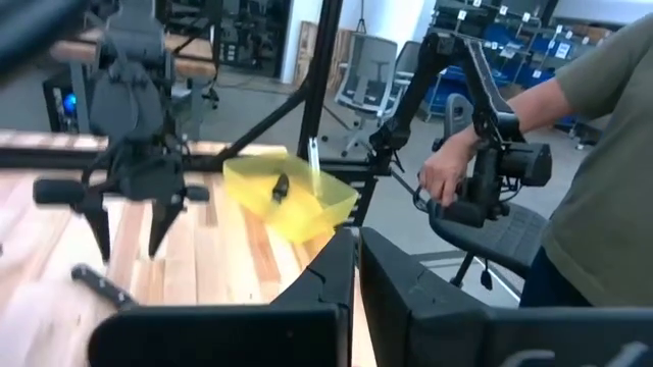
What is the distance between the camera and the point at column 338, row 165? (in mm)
955 millimeters
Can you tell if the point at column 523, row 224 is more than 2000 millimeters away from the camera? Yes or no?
No
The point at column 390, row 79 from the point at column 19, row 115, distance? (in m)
3.193 meters
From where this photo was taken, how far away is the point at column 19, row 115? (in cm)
269.3 centimeters
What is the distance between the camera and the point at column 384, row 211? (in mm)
2568 millimeters
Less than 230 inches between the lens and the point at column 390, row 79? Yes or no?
Yes
